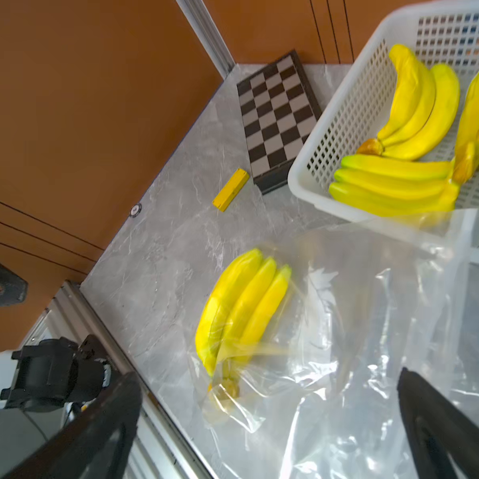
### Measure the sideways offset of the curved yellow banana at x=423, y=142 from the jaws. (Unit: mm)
right: 217 mm

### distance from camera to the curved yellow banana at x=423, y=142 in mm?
around 385 mm

